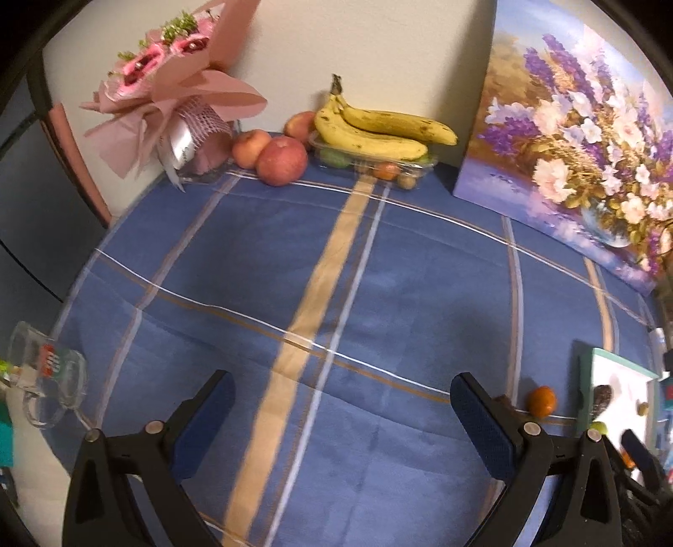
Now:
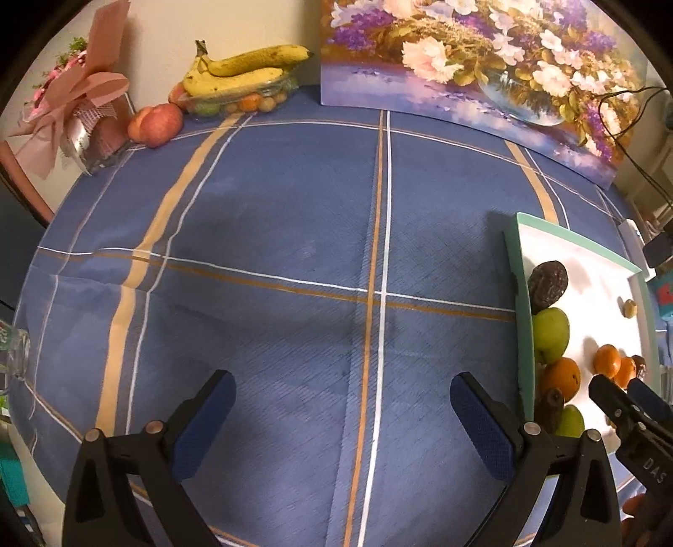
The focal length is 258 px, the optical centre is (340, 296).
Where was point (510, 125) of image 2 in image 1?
[592, 245]
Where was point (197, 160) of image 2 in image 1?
[345, 232]
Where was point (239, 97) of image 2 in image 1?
[378, 162]
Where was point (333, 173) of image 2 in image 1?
[483, 294]
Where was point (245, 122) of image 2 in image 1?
[384, 195]
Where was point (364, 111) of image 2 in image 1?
[490, 214]
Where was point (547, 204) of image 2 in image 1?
[608, 329]
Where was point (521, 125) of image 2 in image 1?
[600, 245]
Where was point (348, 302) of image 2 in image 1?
hidden
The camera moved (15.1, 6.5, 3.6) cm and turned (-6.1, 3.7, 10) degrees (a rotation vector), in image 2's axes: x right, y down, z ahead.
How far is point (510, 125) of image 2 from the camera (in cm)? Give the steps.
Same point in image 1: (592, 245)
Lens distortion: too large to triangulate
Depth ≈ 27.1 cm
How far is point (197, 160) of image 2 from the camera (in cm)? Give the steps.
Same point in image 1: (345, 232)
Lens distortion: too large to triangulate
Depth ≈ 25.8 cm
